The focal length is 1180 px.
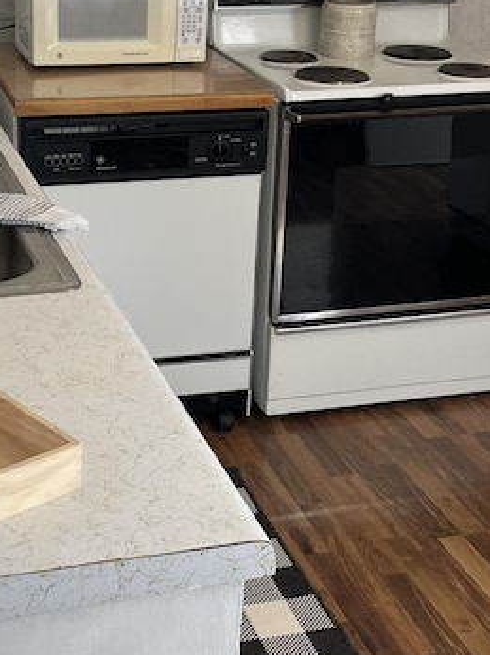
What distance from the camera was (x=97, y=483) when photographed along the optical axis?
4.04ft

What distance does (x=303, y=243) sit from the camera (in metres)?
2.98

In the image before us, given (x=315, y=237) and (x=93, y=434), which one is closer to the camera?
(x=93, y=434)

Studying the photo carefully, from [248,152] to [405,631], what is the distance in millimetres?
1151

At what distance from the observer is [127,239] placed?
2.85 m

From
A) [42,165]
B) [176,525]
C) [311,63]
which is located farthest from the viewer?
[311,63]

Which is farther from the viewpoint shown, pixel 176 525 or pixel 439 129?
pixel 439 129

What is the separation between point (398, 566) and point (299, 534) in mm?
226

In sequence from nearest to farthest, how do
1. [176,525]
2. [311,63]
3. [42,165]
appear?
[176,525]
[42,165]
[311,63]

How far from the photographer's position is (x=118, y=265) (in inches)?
113

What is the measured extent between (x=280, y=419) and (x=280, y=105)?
2.80 feet

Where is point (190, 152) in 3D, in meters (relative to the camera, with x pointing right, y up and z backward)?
(-0.13, 0.42, -2.81)

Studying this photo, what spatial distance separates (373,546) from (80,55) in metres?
1.37

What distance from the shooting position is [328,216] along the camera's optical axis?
2.98 meters

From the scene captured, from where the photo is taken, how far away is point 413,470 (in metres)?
3.00

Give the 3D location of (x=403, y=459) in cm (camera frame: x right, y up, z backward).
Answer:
(39, -32, -305)

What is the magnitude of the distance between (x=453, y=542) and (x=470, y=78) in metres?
1.15

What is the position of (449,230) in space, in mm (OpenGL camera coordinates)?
(531, 259, -3126)

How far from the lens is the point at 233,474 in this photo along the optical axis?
9.55ft

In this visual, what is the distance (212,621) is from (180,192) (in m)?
1.74

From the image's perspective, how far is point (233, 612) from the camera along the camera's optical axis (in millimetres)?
1223

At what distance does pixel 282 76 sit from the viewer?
2.96 meters

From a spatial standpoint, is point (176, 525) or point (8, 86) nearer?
point (176, 525)
